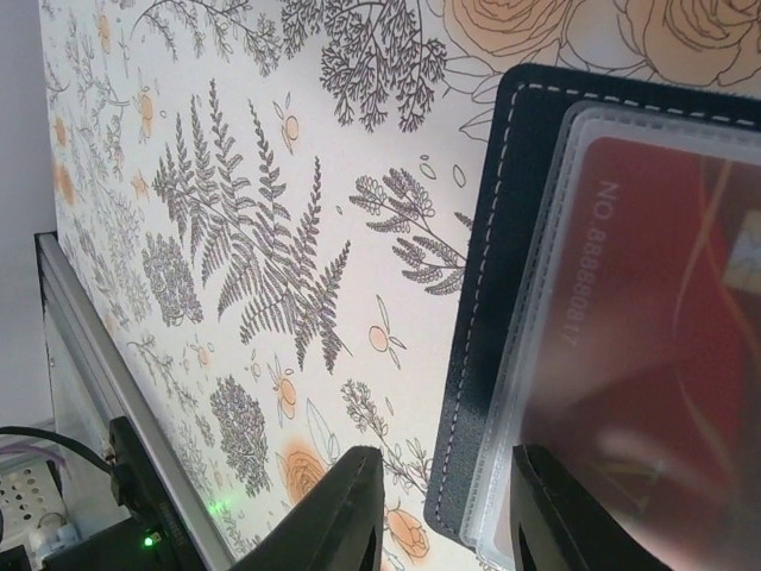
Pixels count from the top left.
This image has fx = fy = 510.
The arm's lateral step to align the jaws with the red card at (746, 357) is 4.1 cm to the right.
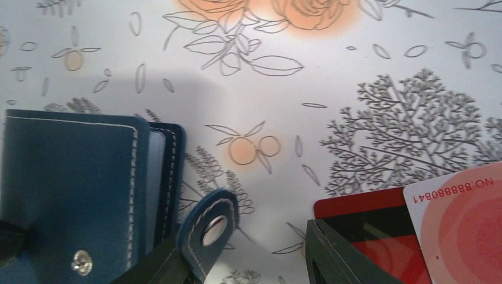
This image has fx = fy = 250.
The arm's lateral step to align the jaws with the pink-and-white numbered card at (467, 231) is 7.5 cm to the right.
